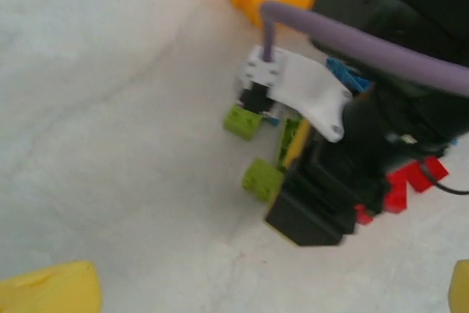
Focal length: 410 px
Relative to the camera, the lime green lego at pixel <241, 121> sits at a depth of 406 mm.
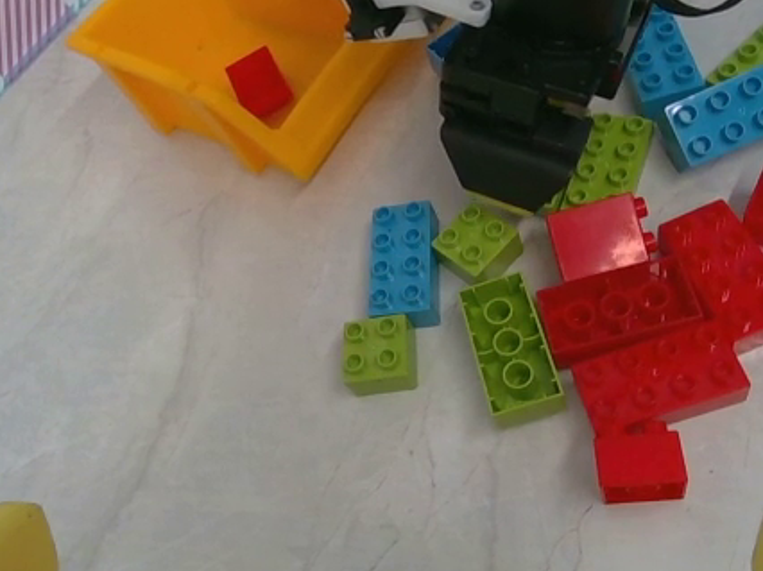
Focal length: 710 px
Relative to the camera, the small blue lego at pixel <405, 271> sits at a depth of 345 mm.
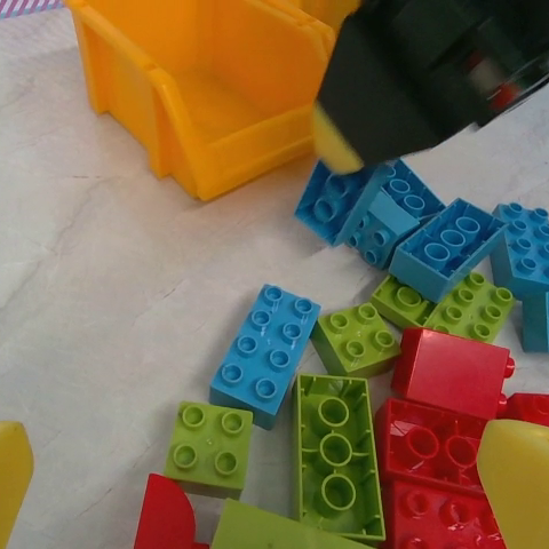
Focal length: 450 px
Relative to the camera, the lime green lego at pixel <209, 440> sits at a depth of 180 mm.
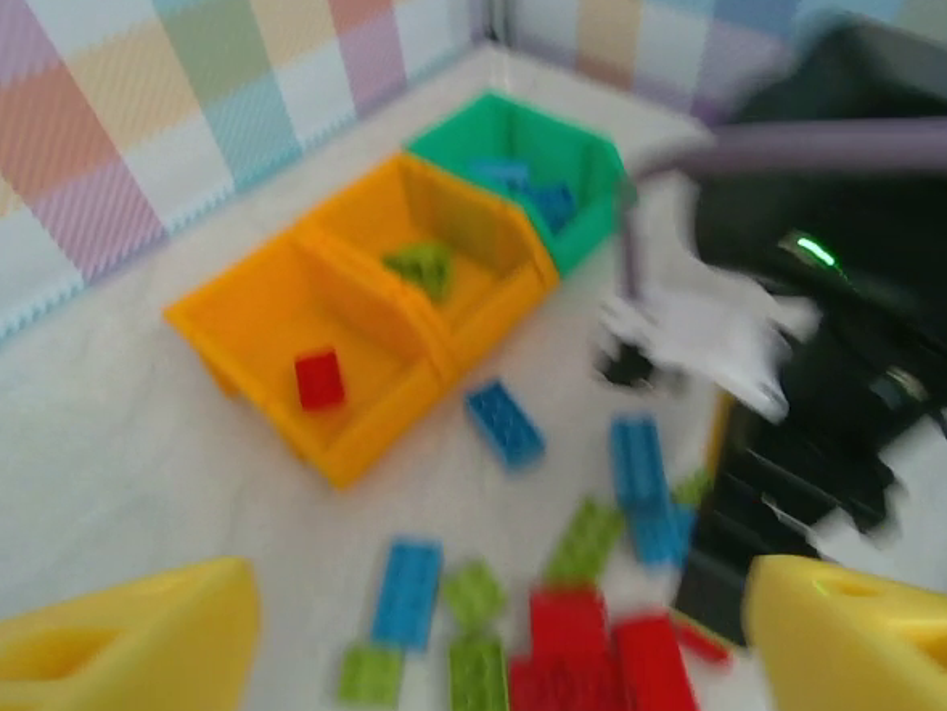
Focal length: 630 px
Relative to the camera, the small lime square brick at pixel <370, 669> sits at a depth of 353 mm.
